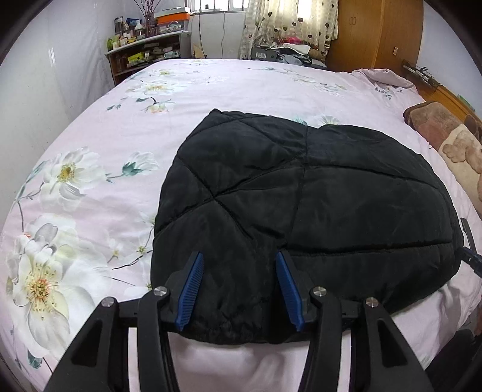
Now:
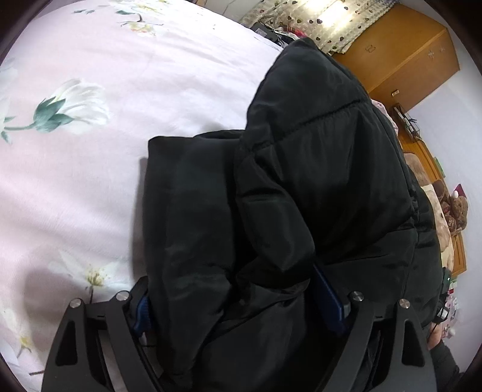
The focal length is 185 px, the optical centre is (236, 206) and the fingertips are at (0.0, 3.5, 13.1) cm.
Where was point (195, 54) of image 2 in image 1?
[196, 114]
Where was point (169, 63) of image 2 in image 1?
[182, 127]
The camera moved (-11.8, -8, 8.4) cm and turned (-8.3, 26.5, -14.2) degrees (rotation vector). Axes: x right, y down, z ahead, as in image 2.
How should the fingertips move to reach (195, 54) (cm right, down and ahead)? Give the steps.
In image 1: (196, 114)
Lens distortion: too large to triangulate
Depth by eye ≈ 17.9 cm
Right of the camera ≈ -5.6 cm
Down from the camera ≈ -20.3 cm
From the fingertips = (right, down, depth) − fingertips = (-5.6, -20.3, 17.9) − (0.0, 3.5, 13.1) = (-5.6, -23.8, 4.8) cm
Is that point where the fingertips would close? no
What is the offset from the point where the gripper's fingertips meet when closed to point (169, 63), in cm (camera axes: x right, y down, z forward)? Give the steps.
In image 1: (182, 127)
Lens distortion: too large to triangulate
Depth by eye ≈ 14.2 cm
Right of the camera ≈ -7.1 cm
Down from the camera ≈ -15.1 cm
From the fingertips = (right, down, depth) − fingertips = (-7.1, -15.1, 14.2) − (0.0, 3.5, 13.1) = (-7.1, -18.6, 1.1) cm
Is that point where the fingertips would close? no
